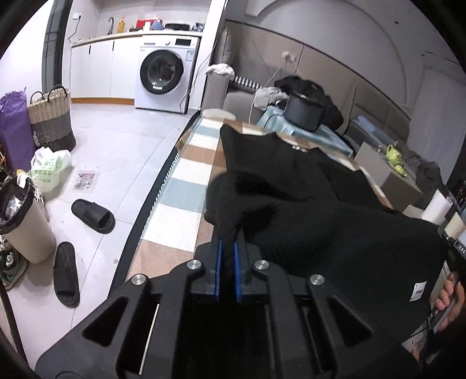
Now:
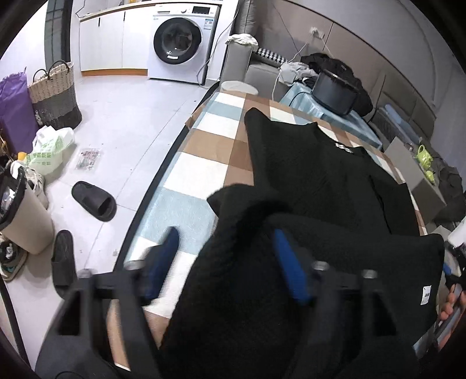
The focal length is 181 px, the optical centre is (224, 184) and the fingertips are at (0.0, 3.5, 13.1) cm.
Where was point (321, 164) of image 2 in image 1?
[278, 161]
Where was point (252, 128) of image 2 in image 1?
[225, 139]
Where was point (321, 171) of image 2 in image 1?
[277, 164]
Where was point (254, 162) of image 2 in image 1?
[229, 162]
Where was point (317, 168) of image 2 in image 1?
[274, 163]
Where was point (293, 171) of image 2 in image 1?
[255, 165]
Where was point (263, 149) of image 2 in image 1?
[234, 153]
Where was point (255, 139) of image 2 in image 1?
[227, 146]
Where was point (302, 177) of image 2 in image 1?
[262, 168]
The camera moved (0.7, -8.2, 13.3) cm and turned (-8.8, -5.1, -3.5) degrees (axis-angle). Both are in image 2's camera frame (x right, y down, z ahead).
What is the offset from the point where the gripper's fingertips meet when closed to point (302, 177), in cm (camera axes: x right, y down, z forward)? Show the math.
In image 1: (262, 168)
Lens distortion: small
Corrected for the turn = (262, 168) rotated by (8.8, 5.1, 3.5) degrees = (282, 142)
Shift in y = 142 − 177 = -35 px
Pixels from centre = 142 − 184 = -42 px
Depth = (focal length × move down − pixels from centre × move ahead) / shift = (181 × (-8.2) − (-42) × 13.3) / (-35) = (-1484.2 − (-558.6)) / (-35) = -925.6 / (-35) = 26.4 cm
Right of the camera ≈ 12.0 cm
Down from the camera ≈ -1.0 cm
From the fingertips = (right, down, depth) − fingertips = (12.0, -1.0, 26.4) − (0.0, 3.5, 13.1) = (12.0, -4.5, 13.3) cm
Between the fingers? no
